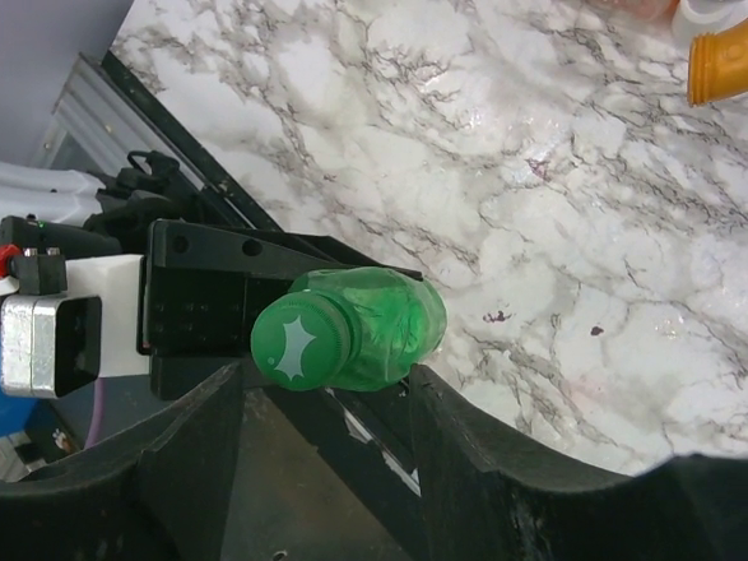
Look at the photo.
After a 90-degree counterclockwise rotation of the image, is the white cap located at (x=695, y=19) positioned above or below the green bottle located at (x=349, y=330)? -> above
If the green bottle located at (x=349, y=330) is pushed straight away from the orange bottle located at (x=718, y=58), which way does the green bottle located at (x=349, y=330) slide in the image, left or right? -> left
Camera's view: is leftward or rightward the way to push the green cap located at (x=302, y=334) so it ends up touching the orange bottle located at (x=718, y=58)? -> rightward
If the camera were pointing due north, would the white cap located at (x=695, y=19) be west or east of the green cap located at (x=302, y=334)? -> east
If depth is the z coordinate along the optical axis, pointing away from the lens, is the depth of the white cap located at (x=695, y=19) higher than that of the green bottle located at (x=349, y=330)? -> yes
